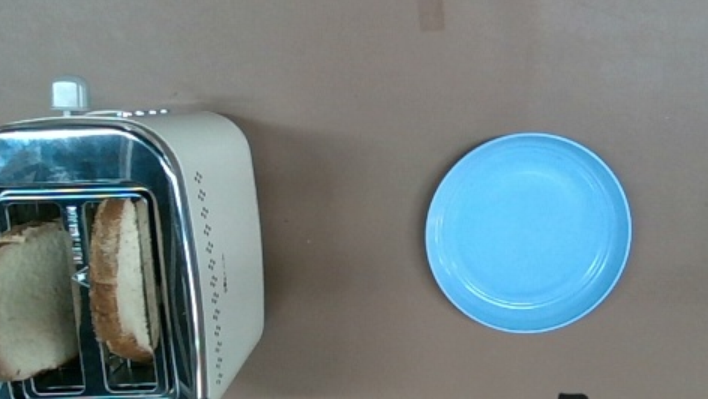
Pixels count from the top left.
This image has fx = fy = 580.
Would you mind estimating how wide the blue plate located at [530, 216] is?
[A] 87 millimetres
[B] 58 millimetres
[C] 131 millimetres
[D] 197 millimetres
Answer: D
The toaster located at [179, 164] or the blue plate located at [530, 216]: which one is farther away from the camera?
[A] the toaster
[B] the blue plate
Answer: B
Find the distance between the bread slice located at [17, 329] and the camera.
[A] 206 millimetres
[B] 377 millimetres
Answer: B
